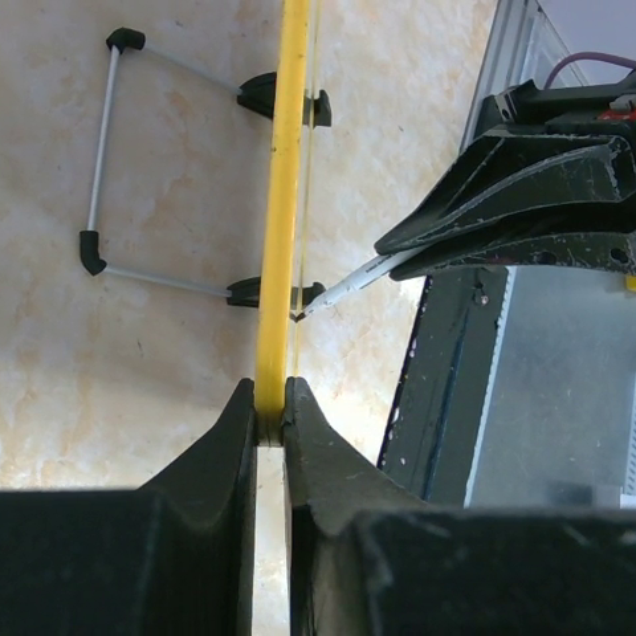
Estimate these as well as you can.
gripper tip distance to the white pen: 16.7 centimetres
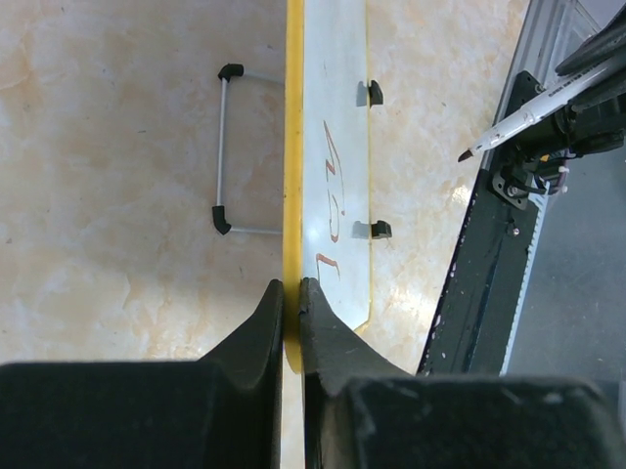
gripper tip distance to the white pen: 15.2 centimetres
